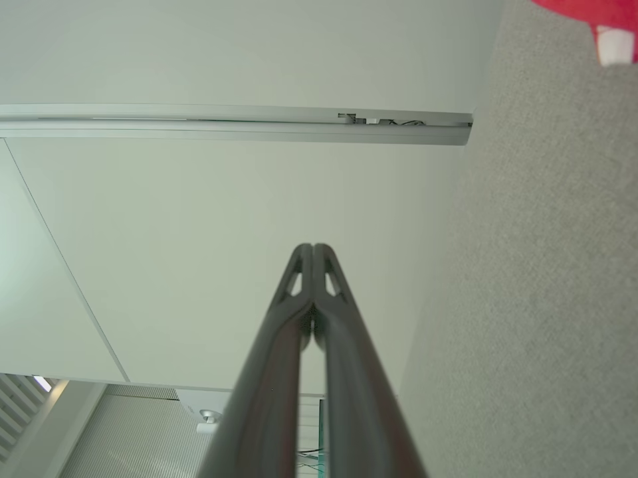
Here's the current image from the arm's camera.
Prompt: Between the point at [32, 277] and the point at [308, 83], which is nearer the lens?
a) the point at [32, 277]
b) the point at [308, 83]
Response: b)

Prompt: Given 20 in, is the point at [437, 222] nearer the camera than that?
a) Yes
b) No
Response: b)

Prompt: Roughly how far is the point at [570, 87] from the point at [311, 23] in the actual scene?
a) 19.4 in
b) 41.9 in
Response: a)

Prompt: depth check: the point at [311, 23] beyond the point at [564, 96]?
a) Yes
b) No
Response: a)

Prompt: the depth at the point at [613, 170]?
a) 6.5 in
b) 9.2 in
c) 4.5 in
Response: a)

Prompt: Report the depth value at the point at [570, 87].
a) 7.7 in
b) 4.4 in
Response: a)

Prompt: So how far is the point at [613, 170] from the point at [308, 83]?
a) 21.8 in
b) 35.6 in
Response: a)

